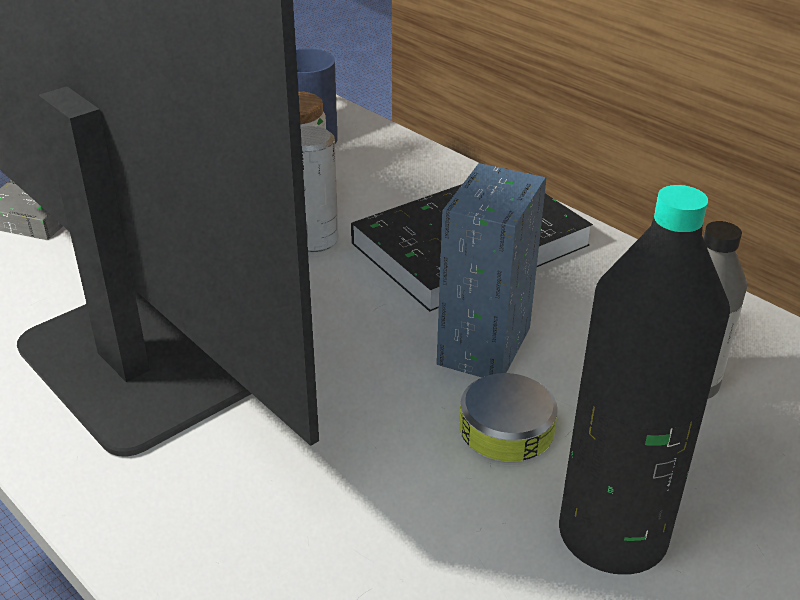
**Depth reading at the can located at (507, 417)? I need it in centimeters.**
84.7 centimetres

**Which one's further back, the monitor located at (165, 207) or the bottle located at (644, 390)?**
the monitor

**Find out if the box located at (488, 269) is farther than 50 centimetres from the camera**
yes

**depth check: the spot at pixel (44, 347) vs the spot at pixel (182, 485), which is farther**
the spot at pixel (44, 347)

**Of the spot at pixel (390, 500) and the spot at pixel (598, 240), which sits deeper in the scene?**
the spot at pixel (598, 240)

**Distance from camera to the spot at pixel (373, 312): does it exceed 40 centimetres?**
yes

